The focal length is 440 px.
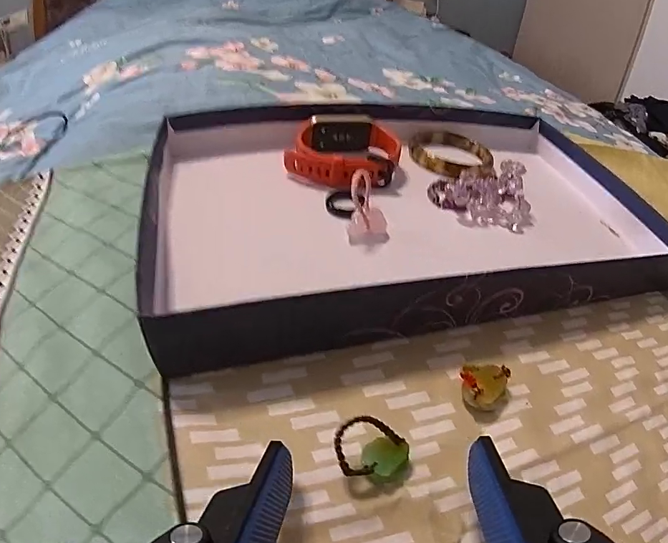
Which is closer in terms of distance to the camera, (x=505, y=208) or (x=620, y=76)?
(x=505, y=208)

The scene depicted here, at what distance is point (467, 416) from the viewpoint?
0.148 meters

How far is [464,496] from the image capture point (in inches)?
4.86

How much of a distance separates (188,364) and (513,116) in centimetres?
31.9

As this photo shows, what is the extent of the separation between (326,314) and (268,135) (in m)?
0.180

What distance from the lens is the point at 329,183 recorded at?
10.07 inches

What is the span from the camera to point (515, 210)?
26.0 centimetres

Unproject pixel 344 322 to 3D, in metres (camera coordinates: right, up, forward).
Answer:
(0.004, -0.018, 0.157)

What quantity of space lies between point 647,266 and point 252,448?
21.5 cm

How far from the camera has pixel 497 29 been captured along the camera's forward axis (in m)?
2.292

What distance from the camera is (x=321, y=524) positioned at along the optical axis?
0.377 ft

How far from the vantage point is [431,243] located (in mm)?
225

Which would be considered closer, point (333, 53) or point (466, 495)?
point (466, 495)

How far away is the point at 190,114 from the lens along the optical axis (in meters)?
0.271

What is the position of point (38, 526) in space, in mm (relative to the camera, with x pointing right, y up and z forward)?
(-99, -75, 100)

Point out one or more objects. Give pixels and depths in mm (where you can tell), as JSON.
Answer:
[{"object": "small black ring", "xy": [341, 203]}, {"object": "shallow dark box", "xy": [411, 313], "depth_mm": 165}, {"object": "patterned bedspread", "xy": [625, 460], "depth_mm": 133}]

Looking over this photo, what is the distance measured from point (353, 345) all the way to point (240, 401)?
1.92 inches

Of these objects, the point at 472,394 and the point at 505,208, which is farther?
the point at 505,208
